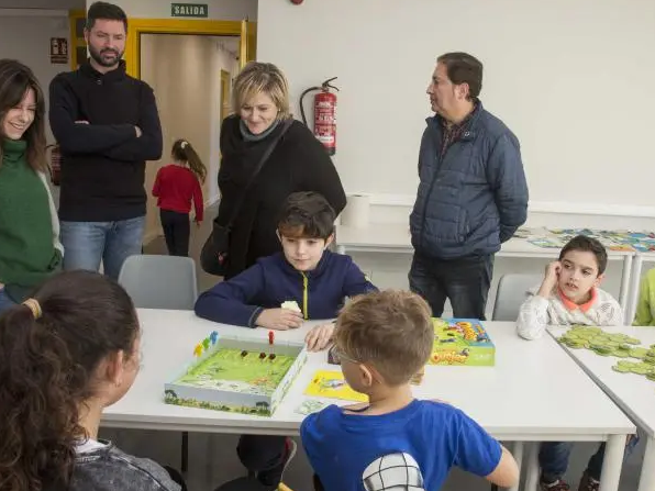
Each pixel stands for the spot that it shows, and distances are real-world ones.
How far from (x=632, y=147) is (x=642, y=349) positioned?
2937mm

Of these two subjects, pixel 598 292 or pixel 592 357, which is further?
pixel 598 292

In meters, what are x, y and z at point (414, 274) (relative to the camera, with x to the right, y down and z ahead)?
(0.41, 0.13, 2.97)

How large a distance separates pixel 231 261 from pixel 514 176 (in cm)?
123

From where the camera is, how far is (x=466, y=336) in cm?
205

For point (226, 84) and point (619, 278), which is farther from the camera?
point (226, 84)

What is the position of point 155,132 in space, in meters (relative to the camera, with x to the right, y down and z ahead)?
(-0.77, -0.51, 2.91)

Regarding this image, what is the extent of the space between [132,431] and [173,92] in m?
5.26

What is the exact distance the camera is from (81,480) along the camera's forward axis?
3.29ft

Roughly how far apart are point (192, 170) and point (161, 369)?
4.28 metres

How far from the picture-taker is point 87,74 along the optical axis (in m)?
2.80

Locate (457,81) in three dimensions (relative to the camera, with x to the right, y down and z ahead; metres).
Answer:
(0.53, -0.67, 2.60)

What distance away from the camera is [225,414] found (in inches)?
60.4

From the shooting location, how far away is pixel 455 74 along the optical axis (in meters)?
2.59

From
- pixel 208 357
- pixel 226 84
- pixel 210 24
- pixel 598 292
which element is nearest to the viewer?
pixel 208 357

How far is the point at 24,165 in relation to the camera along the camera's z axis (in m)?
2.18

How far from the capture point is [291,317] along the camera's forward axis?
2.08 meters

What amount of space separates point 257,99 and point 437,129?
910 mm

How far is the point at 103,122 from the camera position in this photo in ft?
9.24

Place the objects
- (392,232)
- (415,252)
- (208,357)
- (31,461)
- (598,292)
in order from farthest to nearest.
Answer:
1. (392,232)
2. (415,252)
3. (598,292)
4. (208,357)
5. (31,461)

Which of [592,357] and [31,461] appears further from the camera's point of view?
[592,357]

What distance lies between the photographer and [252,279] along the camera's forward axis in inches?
87.8

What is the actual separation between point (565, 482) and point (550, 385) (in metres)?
0.82
